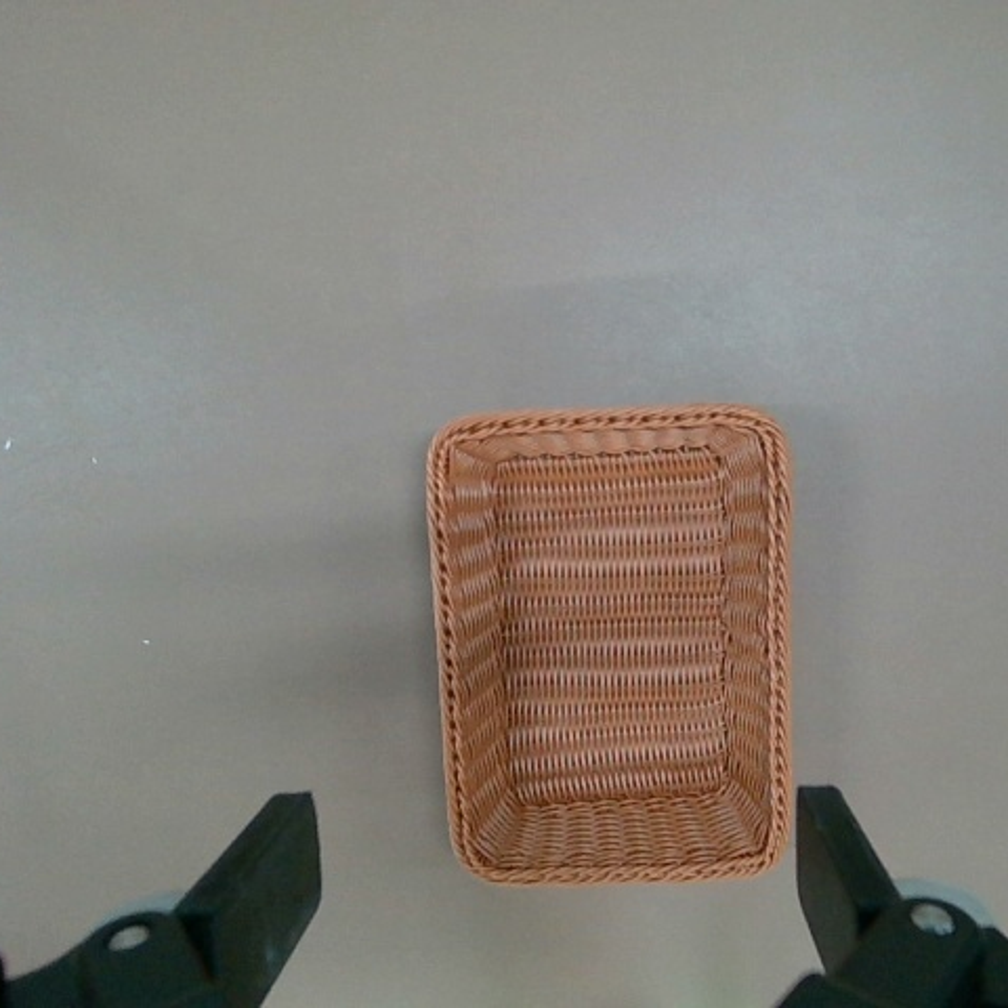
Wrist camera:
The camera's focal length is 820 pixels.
How far away from the viewer does the basket at (610,544) sit, in centimeters? 60.7
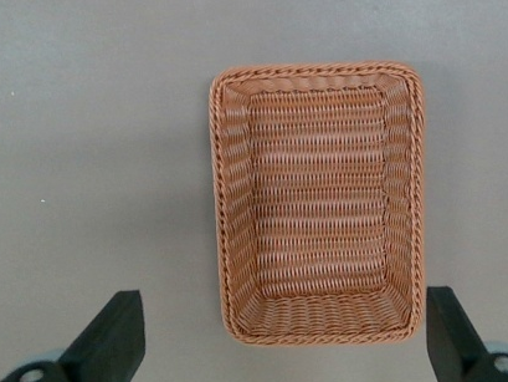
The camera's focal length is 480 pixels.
How far away from the viewer does the basket at (318,143) sit, in centimeters? 60.7
